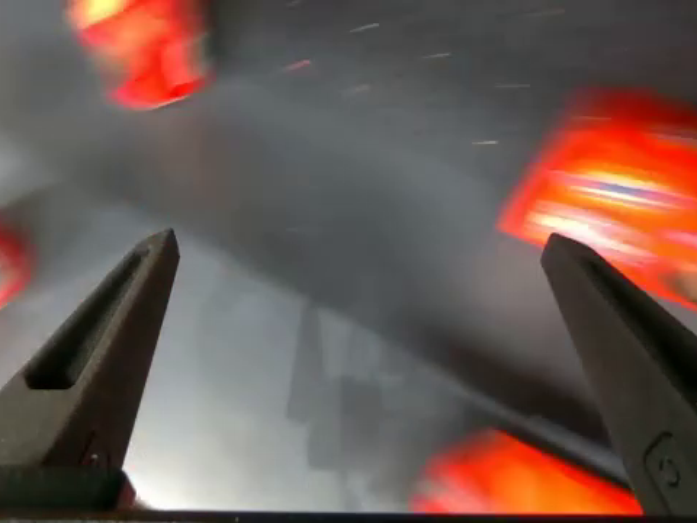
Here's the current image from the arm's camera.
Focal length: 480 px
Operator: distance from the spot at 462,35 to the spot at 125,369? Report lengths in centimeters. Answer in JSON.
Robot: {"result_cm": 29.8}
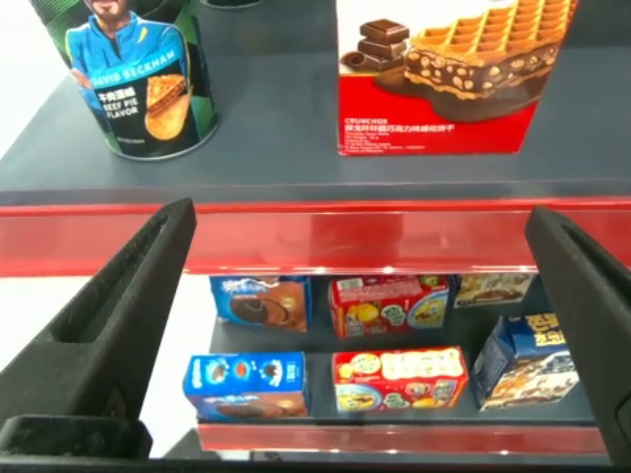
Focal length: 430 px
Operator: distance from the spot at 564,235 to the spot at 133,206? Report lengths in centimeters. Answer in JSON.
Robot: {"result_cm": 19.8}
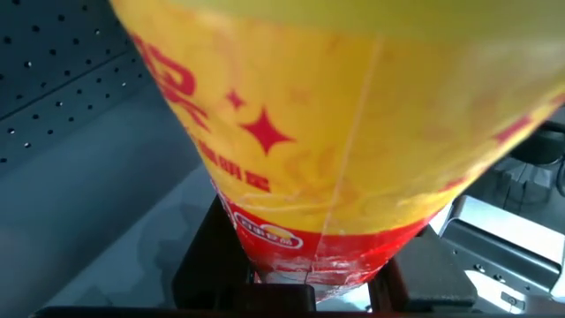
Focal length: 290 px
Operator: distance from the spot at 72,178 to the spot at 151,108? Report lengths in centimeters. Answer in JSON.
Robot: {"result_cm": 12.1}
